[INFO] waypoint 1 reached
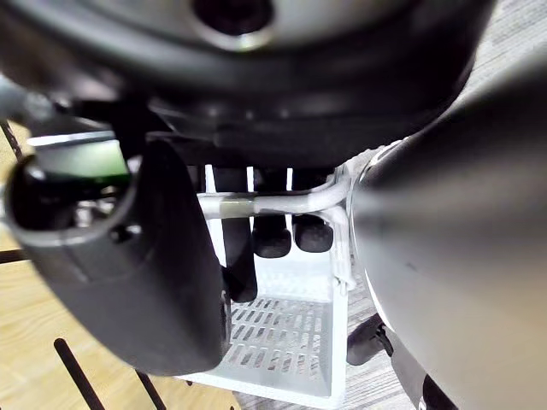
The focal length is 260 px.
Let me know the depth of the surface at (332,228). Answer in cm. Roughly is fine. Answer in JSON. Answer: {"answer_cm": 12}
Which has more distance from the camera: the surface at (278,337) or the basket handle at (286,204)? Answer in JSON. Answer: {"answer": "surface at (278,337)"}
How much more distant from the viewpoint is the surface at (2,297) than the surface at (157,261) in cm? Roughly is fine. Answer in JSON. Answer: {"answer_cm": 24}
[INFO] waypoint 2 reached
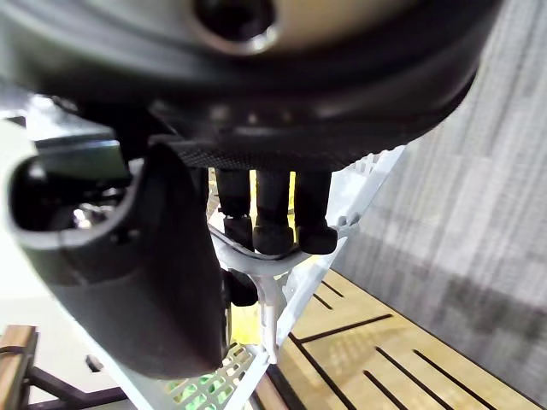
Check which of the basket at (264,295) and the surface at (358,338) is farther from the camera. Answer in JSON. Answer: {"answer": "surface at (358,338)"}
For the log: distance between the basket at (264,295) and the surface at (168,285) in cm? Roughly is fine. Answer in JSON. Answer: {"answer_cm": 8}
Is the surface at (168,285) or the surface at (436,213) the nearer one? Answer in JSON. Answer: {"answer": "surface at (168,285)"}
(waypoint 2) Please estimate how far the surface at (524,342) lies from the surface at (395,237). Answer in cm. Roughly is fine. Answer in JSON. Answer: {"answer_cm": 44}
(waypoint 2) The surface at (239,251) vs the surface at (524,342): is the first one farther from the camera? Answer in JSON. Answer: {"answer": false}
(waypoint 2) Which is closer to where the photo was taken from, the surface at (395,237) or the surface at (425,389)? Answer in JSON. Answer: {"answer": "surface at (425,389)"}
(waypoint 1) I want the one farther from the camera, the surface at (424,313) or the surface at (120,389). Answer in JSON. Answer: {"answer": "surface at (120,389)"}
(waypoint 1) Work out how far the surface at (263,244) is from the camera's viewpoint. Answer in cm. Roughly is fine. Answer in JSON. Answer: {"answer_cm": 13}
